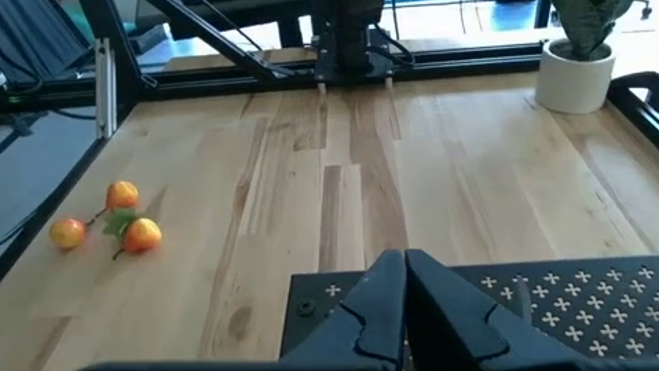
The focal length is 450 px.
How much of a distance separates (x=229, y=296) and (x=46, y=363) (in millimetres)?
150

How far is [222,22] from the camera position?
93.2 centimetres

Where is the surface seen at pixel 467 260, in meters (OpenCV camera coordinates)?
(0.129, 0.070, 0.406)

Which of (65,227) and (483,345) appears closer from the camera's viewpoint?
(483,345)

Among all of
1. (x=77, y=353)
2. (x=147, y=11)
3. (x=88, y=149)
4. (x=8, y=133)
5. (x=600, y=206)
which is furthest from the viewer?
(x=8, y=133)

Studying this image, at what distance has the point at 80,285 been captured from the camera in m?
0.44

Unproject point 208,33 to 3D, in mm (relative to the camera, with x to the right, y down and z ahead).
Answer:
(-182, -231, 690)

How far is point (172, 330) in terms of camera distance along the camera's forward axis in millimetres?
387

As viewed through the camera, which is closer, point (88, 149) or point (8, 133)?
point (88, 149)

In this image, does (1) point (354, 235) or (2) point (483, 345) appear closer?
(2) point (483, 345)

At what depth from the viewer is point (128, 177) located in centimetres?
58.1

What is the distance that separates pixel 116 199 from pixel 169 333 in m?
0.20

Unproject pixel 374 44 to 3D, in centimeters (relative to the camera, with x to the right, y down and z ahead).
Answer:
(7.8, -23.7, 74.5)

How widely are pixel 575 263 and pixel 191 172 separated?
0.47 metres

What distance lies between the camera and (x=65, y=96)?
2.543ft

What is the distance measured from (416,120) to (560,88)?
7.80 inches

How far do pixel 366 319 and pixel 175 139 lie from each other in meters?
0.62

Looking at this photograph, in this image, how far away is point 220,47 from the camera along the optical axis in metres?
0.70

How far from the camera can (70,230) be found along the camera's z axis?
0.48 m

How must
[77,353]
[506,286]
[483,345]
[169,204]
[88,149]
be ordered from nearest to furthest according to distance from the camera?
[483,345], [506,286], [77,353], [169,204], [88,149]

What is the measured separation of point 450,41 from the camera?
793 millimetres

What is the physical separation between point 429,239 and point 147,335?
267mm

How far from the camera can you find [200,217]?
501mm
